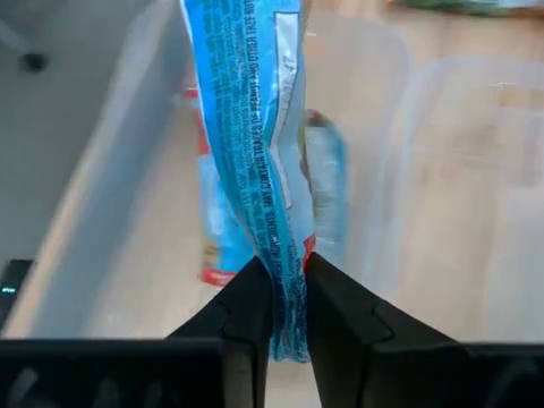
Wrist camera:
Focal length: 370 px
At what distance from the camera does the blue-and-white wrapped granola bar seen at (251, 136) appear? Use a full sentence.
The blue-and-white wrapped granola bar seen at (251, 136) is at a depth of 81 mm.
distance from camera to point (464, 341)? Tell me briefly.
The picture puts point (464, 341) at a depth of 217 mm.
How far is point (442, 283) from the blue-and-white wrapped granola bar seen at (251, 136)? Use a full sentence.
Between point (442, 283) and the blue-and-white wrapped granola bar seen at (251, 136), the distance is 192 mm.
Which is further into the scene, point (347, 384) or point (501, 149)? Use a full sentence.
In this photo, of point (347, 384) and point (501, 149), the more distant one is point (501, 149).
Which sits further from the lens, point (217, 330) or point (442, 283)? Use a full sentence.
Ranking point (442, 283) and point (217, 330) by depth, the farther comes out as point (442, 283).
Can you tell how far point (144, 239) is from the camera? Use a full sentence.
From the look of it, point (144, 239) is 235 mm from the camera.
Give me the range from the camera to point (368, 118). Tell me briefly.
Point (368, 118) sits 256 mm from the camera.
